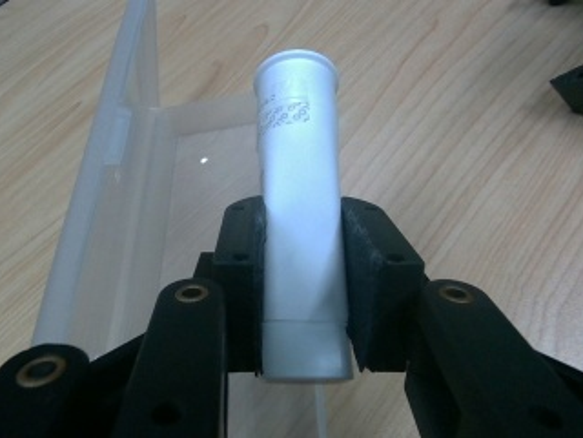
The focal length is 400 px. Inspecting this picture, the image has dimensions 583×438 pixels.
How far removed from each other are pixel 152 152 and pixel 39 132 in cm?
10.4

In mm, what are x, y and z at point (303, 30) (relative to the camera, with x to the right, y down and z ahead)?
(7, -118, 247)

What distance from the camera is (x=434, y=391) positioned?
0.226 feet

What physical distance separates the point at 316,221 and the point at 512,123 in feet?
0.456

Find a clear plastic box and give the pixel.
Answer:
(124,181)

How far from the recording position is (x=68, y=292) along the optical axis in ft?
0.260

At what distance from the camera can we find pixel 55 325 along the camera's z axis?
0.069 meters

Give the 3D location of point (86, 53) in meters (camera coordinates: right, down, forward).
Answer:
(-0.148, -0.119, 0.275)

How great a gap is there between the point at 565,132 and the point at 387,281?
6.12 inches

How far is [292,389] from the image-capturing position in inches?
5.62

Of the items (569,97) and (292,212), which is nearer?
(292,212)

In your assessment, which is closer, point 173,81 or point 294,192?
point 294,192

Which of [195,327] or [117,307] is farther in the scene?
[117,307]

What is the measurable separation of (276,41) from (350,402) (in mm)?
207

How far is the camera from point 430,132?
193 mm

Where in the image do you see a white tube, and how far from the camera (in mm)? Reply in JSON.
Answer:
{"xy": [297, 181], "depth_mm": 101}

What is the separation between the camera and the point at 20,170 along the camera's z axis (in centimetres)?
22.3

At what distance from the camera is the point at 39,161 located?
0.737 feet

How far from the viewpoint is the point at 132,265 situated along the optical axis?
0.521 ft
